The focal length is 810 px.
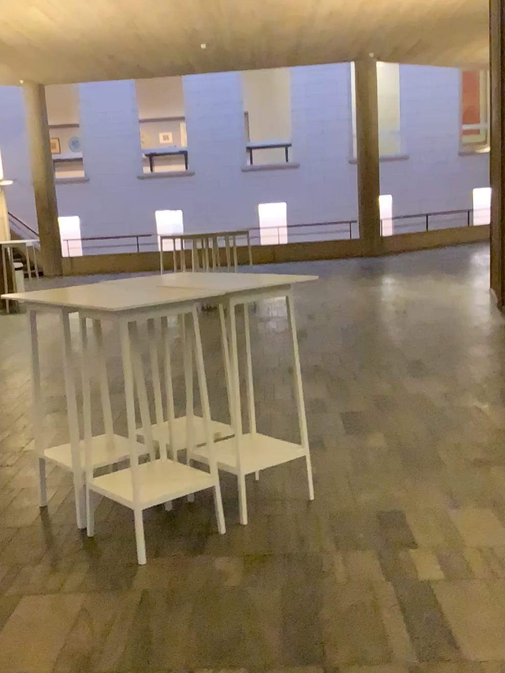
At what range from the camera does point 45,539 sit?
390 centimetres

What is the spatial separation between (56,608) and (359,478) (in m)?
1.88

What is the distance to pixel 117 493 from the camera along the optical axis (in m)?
3.49

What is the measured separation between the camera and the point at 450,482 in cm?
428

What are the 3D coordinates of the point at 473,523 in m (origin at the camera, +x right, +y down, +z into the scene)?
(1.02, 0.87, 3.76)

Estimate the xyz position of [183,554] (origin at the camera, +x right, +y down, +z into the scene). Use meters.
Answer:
(-0.31, 0.99, 3.64)

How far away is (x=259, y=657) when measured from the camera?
2.77m

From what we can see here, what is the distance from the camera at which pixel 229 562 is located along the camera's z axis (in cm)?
353

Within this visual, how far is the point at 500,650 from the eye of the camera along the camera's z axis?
274 cm

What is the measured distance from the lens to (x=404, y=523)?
12.5 ft

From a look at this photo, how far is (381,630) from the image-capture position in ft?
9.51

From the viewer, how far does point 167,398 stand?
13.8 ft

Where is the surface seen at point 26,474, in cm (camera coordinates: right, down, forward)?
(-137, 84, 485)
